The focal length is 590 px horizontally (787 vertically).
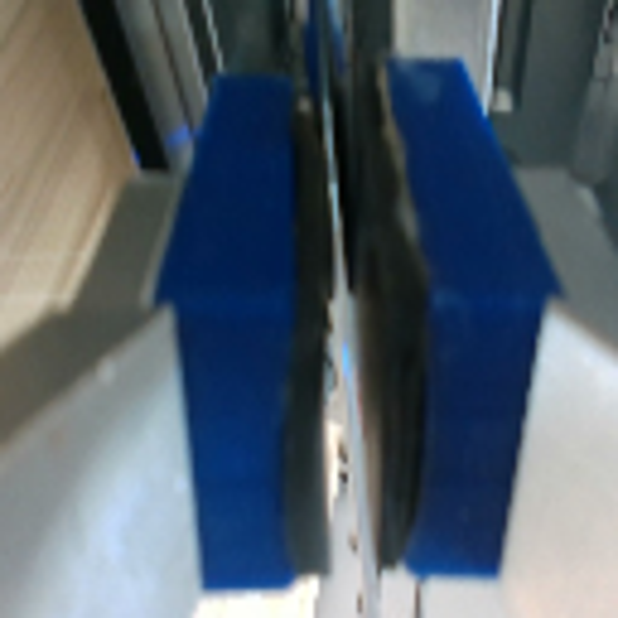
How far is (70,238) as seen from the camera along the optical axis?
0.189m

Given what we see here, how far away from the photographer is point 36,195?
17.4 cm

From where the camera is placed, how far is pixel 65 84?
0.589 feet

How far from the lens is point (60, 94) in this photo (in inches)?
7.01

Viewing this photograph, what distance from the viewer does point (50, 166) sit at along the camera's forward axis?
0.178 m

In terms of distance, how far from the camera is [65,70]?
17.9 centimetres

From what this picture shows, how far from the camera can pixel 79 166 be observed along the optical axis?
189 millimetres

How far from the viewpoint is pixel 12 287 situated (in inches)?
6.67
